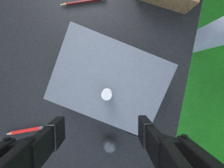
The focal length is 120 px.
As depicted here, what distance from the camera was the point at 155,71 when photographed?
0.862 ft

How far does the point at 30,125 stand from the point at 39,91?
11.1cm

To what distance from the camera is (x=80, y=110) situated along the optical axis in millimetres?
274

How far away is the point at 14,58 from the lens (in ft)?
1.189

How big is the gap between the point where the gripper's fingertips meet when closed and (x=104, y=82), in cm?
13.6

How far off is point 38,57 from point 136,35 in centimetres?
28.6

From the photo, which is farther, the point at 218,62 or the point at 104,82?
the point at 218,62

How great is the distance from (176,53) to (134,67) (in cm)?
17.2

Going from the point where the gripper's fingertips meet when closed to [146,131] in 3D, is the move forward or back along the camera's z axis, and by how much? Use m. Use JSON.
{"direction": "back", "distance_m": 0.027}

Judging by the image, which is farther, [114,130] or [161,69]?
[114,130]

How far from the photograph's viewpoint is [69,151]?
386 mm

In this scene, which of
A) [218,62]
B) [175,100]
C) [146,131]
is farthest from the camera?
[218,62]

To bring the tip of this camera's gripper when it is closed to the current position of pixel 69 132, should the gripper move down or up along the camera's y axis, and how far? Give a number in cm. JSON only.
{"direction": "down", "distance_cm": 9.9}

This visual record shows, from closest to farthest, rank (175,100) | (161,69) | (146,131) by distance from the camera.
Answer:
(146,131) → (161,69) → (175,100)

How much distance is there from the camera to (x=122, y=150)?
38.3 cm

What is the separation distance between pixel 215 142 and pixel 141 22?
630 mm

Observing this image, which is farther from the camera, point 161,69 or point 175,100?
point 175,100

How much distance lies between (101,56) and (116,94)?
88 mm

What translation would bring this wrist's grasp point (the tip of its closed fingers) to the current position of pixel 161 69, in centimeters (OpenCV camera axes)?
(11.5, -8.0, 12.1)

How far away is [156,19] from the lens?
346 millimetres

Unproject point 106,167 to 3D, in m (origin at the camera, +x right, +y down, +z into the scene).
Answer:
(-0.018, 0.260, 0.389)

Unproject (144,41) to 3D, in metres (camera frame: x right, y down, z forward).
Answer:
(0.092, -0.120, 0.352)

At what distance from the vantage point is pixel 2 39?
1.174 ft

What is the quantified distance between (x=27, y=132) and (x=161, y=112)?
411 millimetres

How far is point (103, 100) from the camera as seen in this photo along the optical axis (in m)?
0.271

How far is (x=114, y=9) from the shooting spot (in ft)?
1.132

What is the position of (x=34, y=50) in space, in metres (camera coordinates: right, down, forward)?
(-0.222, -0.096, 0.359)
